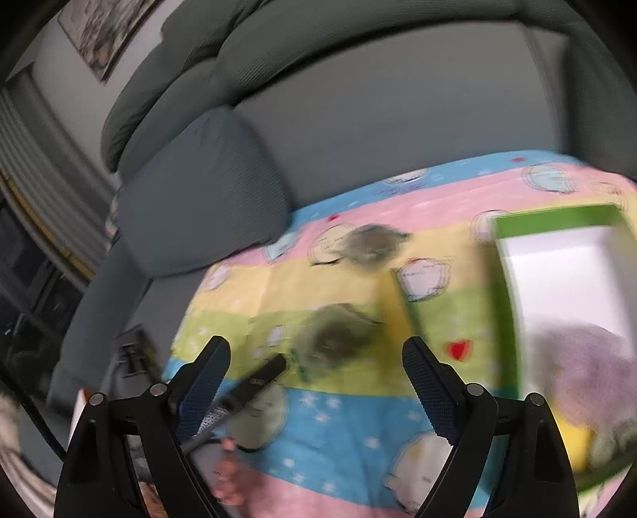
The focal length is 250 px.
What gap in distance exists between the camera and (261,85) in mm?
449

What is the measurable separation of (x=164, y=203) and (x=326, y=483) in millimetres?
665

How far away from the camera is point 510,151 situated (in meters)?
0.356

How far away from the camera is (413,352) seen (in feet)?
0.325

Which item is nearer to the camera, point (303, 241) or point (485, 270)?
point (485, 270)

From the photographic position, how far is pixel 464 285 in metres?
0.254

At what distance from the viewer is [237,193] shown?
471 mm

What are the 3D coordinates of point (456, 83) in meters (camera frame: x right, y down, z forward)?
(0.281, -0.377, 0.322)

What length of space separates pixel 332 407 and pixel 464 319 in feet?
0.577

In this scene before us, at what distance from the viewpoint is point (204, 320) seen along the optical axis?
452 mm

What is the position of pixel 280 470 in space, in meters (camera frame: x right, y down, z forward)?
(-0.041, 0.232, 0.216)

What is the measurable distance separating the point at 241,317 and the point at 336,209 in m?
0.303

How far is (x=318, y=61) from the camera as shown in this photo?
38.3 centimetres

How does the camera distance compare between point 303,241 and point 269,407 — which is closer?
point 269,407

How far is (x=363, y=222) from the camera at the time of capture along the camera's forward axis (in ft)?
1.434

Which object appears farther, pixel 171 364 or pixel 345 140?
pixel 345 140

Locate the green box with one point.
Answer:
(557,255)

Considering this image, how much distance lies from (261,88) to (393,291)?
549mm
